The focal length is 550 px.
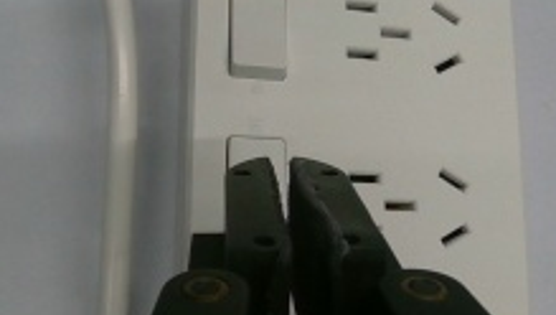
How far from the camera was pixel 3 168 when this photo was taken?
138 mm

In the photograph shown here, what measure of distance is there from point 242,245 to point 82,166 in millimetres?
82

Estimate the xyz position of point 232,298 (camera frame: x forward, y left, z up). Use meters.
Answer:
(0.069, 0.006, -0.018)

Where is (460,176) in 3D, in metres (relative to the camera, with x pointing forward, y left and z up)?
(0.139, -0.045, -0.005)

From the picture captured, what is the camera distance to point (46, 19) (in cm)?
14.9

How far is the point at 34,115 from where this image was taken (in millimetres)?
143

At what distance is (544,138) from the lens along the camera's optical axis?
176mm

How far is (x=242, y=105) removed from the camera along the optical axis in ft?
0.429

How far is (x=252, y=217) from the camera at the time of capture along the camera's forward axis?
3.29 inches

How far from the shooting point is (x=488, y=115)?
144mm

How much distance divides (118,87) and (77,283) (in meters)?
0.051

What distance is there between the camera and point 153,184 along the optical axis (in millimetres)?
146

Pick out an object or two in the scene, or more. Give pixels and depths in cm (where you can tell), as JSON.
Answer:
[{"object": "white cable", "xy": [115, 125]}, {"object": "power strip", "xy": [417, 87], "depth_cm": 14.2}]

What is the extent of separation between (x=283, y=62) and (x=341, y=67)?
1.5cm
